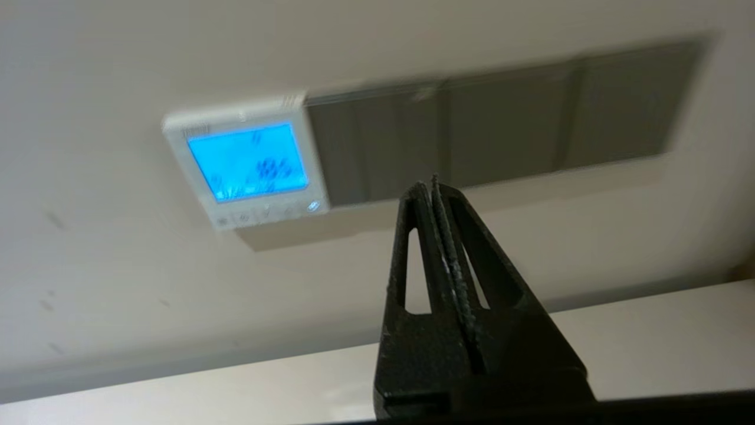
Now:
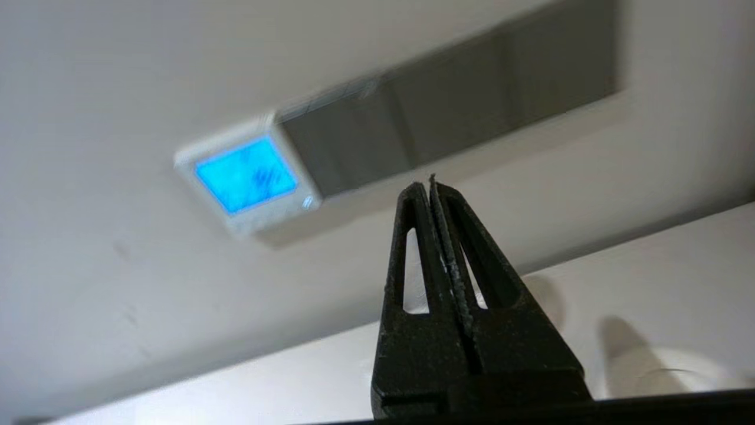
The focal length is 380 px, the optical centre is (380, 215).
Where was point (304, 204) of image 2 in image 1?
[310, 207]
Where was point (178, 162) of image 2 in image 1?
[167, 128]
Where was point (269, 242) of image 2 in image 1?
[252, 243]
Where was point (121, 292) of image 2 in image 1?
[45, 271]
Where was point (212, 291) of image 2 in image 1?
[166, 286]
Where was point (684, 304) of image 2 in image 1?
[673, 373]
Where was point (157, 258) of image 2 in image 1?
[105, 238]
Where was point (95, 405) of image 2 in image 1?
out of view
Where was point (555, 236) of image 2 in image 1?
[553, 282]
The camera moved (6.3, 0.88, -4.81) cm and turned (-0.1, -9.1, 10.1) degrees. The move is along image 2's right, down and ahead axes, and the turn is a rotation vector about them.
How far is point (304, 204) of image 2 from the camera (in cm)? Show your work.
Match in image 1: (310, 207)
Lens distortion: small
Corrected for the turn = (310, 207) rotated by (0.1, 9.1, -10.1) degrees = (370, 213)
Shift in x = 370 - 304 = 66 px
Pixels from centre = 370 - 380 = -10 px
Depth = (focal length × move right - pixels from centre × move ahead) / shift = (380 × 6.3 - (-10) × (-4.81)) / 66 = (2394 - 48.1) / 66 = 2345.9 / 66 = 35.5 cm
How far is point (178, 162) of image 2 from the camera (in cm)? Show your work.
Match in image 1: (167, 128)
Lens distortion: small
Corrected for the turn = (167, 128) rotated by (0.1, 9.1, -10.1) degrees = (229, 165)
Shift in x = 229 - 178 = 51 px
Pixels from centre = 229 - 380 = -151 px
Depth = (focal length × move right - pixels from centre × move ahead) / shift = (380 × 6.3 - (-151) × (-4.81)) / 51 = (2394 - 726.31) / 51 = 1667.69 / 51 = 32.7 cm
